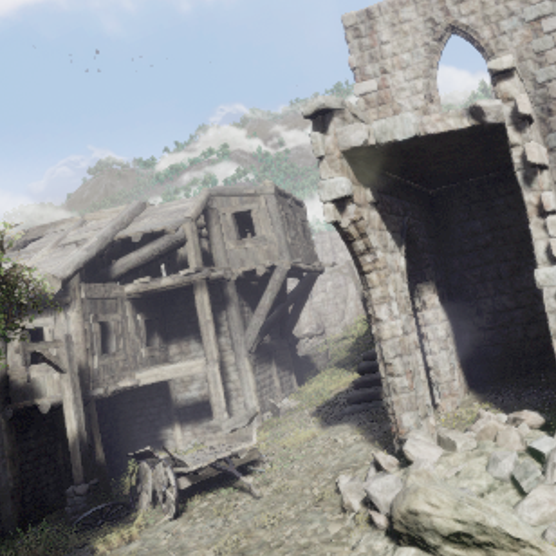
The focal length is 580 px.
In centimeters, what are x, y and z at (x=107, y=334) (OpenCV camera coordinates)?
(-480, 160, 1857)

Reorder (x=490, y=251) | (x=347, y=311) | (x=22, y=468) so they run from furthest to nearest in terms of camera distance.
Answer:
(x=347, y=311)
(x=22, y=468)
(x=490, y=251)

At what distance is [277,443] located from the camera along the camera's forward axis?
1540cm

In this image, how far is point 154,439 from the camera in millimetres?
21322

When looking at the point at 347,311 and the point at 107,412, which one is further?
the point at 347,311

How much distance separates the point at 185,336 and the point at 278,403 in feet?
13.8

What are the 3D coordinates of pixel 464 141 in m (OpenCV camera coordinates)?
(3.66, -2.67, 10.66)

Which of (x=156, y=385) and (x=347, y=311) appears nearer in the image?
(x=156, y=385)

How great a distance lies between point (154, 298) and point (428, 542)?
1574 centimetres

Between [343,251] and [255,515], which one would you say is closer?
[255,515]

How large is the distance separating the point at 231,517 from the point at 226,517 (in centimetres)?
19

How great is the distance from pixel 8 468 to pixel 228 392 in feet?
21.1

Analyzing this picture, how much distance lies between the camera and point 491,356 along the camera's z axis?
1430 cm

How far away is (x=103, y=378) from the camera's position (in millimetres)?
17565

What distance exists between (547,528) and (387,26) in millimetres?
13510

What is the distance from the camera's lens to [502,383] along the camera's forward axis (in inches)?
512

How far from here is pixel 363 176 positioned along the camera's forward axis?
1092cm

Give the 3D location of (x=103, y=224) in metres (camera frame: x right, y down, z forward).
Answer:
(-5.55, -1.85, 20.71)

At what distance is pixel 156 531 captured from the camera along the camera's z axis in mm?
12126

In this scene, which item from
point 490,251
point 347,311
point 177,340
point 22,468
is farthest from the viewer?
point 347,311

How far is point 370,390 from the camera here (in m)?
16.6

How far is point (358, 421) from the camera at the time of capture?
1522cm

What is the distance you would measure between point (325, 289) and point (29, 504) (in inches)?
1185
